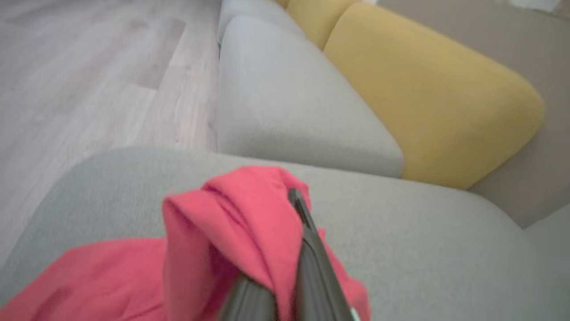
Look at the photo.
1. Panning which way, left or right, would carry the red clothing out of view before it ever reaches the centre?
right
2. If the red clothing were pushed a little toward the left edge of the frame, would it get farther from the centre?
yes
